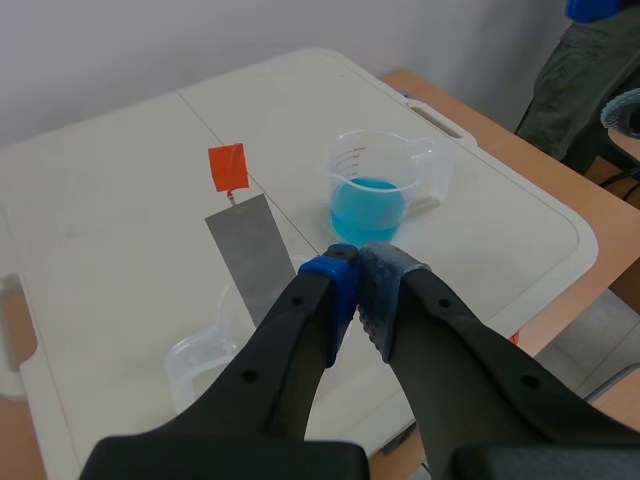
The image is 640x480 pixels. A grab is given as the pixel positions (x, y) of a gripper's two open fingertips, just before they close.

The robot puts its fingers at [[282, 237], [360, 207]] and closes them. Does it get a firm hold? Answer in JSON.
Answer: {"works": false, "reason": "misses"}

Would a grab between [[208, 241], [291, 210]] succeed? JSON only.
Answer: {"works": false, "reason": "misses"}

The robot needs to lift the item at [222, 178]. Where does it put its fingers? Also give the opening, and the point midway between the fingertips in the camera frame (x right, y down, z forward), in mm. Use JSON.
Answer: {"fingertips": [[219, 236], [246, 157]], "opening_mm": 67, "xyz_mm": [-54, -32, 236]}

